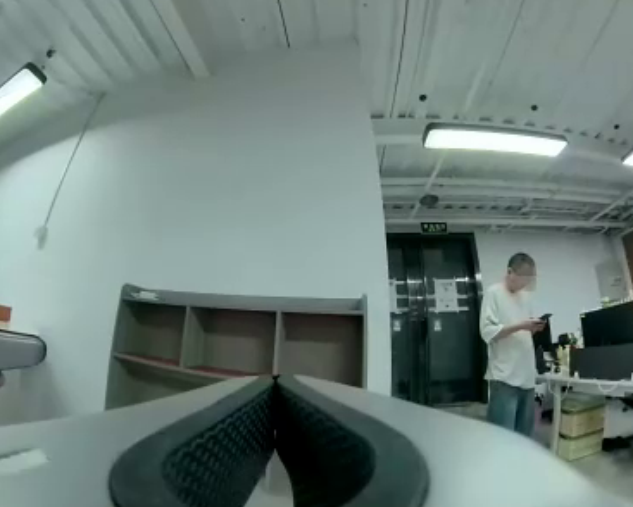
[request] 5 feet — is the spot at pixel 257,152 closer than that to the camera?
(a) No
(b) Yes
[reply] (b) Yes
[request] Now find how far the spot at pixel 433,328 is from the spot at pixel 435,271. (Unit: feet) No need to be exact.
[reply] 3 feet.
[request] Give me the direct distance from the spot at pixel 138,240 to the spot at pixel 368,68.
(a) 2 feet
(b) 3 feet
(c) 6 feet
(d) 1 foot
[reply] (c) 6 feet
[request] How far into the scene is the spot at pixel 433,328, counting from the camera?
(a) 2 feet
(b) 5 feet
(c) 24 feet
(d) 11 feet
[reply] (d) 11 feet
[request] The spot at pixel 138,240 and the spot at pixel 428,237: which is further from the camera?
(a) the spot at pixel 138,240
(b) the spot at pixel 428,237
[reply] (b) the spot at pixel 428,237
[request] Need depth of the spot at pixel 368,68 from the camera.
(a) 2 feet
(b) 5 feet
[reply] (b) 5 feet
